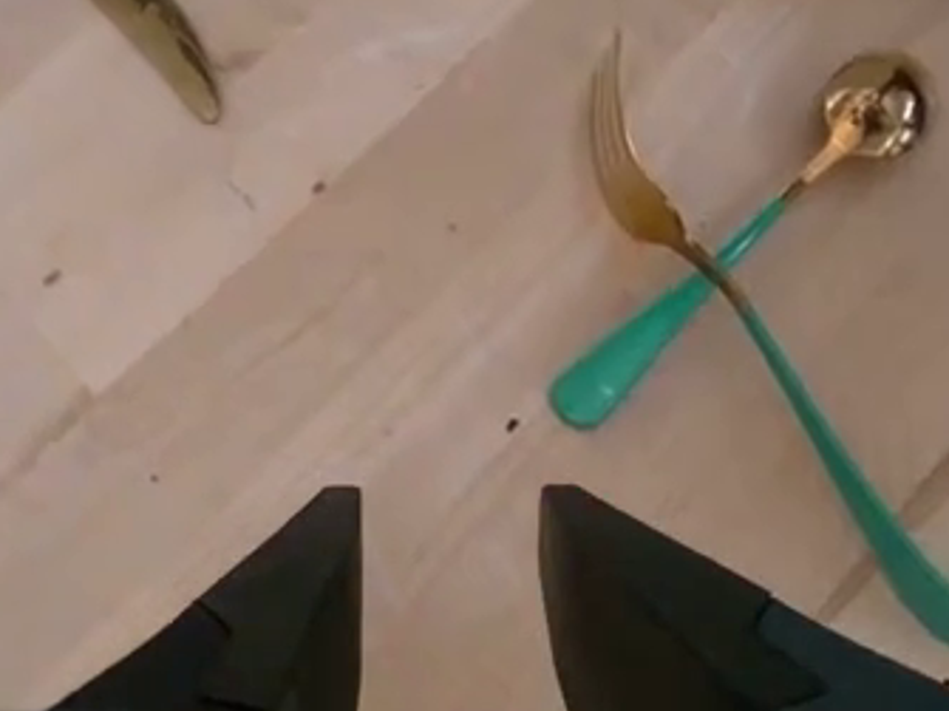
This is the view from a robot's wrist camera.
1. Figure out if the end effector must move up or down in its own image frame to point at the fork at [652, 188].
up
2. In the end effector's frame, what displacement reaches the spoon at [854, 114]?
14.4 cm to the right, then 3.4 cm up, then 20.0 cm forward
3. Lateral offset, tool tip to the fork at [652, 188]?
7.8 cm to the right
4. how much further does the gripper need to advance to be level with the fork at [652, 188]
18.6 cm
